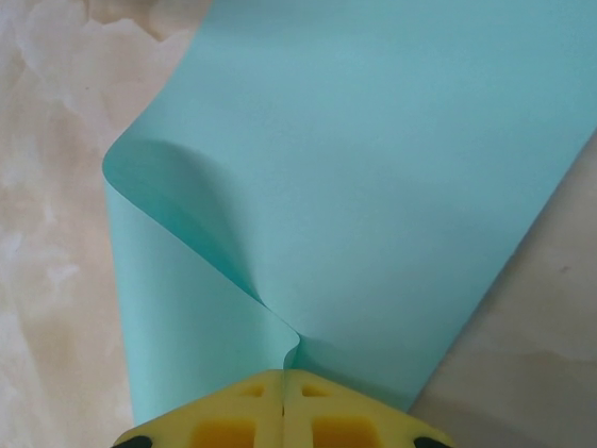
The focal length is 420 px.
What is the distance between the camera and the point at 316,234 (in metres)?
0.09

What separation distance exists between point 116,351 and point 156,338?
19mm

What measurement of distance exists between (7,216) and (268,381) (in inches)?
4.69

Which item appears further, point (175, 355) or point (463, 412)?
point (175, 355)

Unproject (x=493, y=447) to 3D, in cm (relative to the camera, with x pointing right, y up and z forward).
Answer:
(3.6, -4.1, 7.7)

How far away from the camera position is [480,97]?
3.21 inches

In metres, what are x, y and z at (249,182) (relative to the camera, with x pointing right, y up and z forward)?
(-0.012, 0.010, 0.101)

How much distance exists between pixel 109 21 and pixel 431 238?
116mm

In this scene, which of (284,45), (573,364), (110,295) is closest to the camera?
(573,364)

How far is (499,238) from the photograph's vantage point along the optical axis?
3.12 inches

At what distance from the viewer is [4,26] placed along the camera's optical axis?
0.497 ft

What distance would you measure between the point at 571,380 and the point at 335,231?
1.99 inches

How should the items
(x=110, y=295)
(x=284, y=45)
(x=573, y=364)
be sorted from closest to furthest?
1. (x=573, y=364)
2. (x=284, y=45)
3. (x=110, y=295)

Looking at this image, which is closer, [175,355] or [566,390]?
[566,390]

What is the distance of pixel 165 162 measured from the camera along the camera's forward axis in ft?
0.37

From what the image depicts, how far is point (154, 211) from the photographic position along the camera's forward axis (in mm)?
113

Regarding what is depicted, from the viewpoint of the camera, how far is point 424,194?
3.31 inches

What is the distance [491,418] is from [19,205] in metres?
0.15

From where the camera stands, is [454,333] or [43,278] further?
[43,278]

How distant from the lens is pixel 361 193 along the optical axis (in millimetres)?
89

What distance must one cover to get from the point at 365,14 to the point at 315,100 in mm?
21

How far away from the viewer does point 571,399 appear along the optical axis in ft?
0.24

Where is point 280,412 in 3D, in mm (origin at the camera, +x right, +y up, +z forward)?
(-3, -32, 70)
